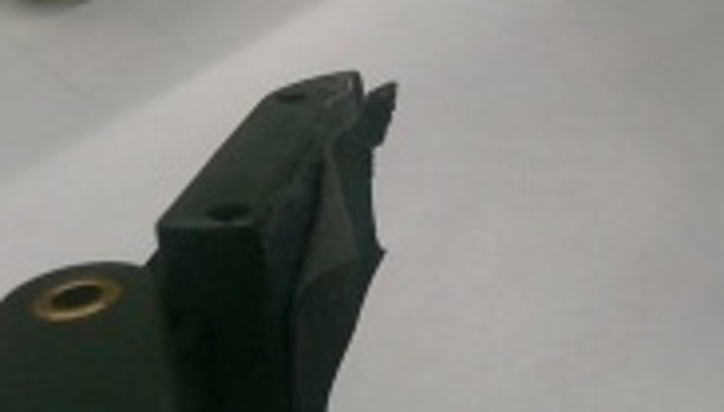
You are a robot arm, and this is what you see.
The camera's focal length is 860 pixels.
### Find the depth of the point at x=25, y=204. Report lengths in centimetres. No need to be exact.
23 cm

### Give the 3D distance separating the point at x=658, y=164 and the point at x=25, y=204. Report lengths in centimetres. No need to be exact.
16 cm

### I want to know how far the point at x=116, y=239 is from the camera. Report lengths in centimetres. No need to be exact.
22 cm

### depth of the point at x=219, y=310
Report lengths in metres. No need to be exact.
0.08 m

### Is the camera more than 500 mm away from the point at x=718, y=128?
No

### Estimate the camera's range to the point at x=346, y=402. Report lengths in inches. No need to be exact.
7 in

